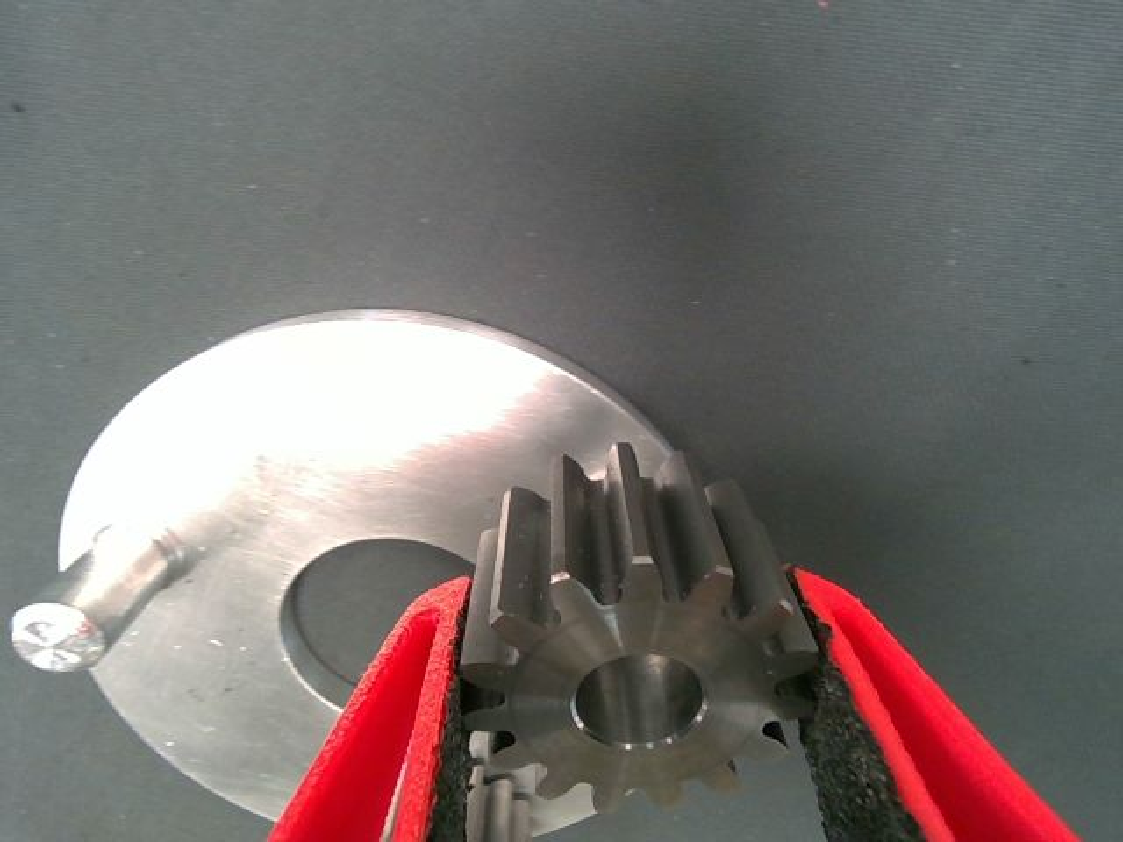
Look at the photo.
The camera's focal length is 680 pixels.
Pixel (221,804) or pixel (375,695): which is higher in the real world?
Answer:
pixel (375,695)
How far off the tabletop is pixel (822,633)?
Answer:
5.5 cm
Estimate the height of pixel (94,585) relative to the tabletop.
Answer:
2.4 cm
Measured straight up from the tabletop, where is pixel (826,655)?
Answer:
5.7 cm
